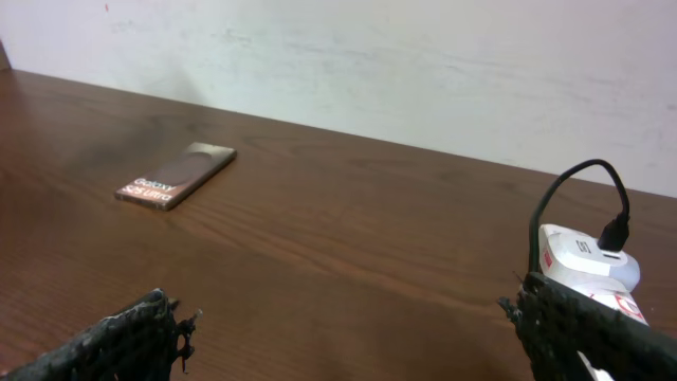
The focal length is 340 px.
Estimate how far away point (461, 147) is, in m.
0.581
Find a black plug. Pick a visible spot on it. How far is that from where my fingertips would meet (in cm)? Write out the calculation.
Where the fingertips would meet: at (334, 314), depth ~ 9.5 cm
Black plug: at (617, 229), depth ~ 29.1 cm
Ahead = object depth - fingertip depth = 29.1 - 9.5 = 19.6 cm
Right of the fingertips ~ 24.2 cm
Down from the fingertips ~ 0.0 cm
Straight-line distance = sqrt(ahead**2 + right**2 + down**2) = sqrt(19.6**2 + 24.2**2 + 0.0**2) = 31.1 cm
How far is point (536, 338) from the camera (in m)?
0.080
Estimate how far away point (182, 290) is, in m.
0.303
